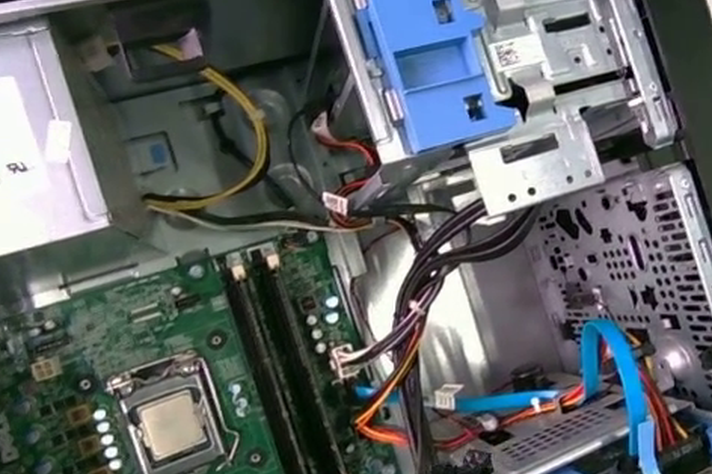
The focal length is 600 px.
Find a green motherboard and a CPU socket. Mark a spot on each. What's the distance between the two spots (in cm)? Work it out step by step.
Green motherboard: pixel (147, 432), depth: about 34.2 cm
CPU socket: pixel (171, 409), depth: about 34.6 cm
Offset across the image: about 1.7 cm
Depth offset = 34.6 - 34.2 = 0.4 cm
Total distance = sqrt(offset across the image^2 + depth offset^2) = sqrt(1.7^2 + 0.4^2) = 1.7 cm
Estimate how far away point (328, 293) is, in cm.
38.0
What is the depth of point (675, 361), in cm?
32.9
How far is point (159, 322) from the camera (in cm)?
35.4
